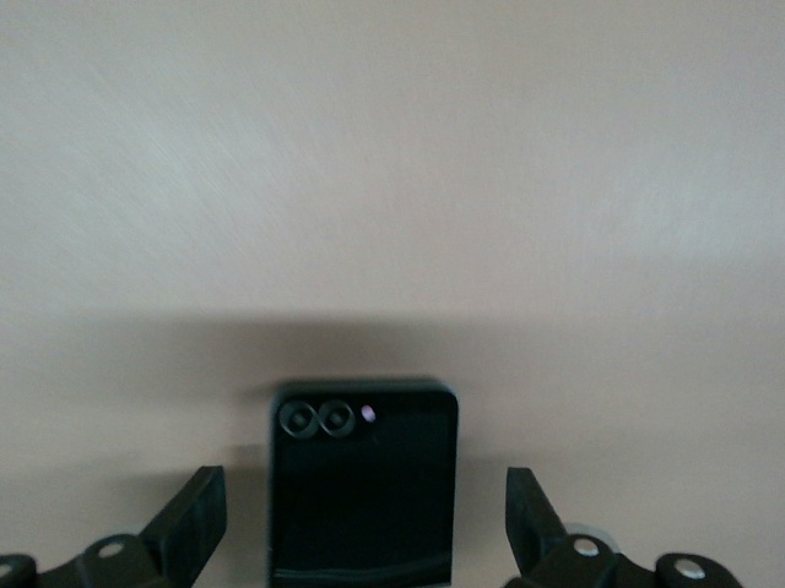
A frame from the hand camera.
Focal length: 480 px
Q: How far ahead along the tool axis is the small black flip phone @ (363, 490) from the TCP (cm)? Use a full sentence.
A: Projected onto the approach axis, the distance from the fingertips to the small black flip phone @ (363, 490) comes to 0.9 centimeters.
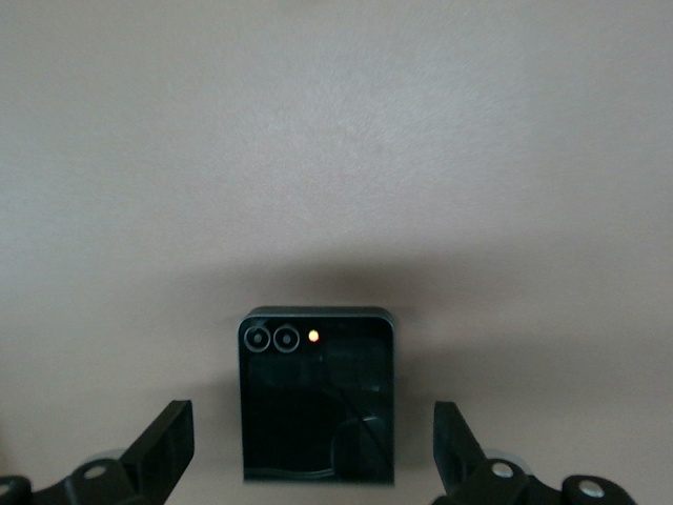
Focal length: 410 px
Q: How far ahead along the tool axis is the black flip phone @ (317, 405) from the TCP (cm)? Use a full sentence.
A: Projected onto the approach axis, the distance from the fingertips to the black flip phone @ (317, 405) comes to 0.8 centimeters.
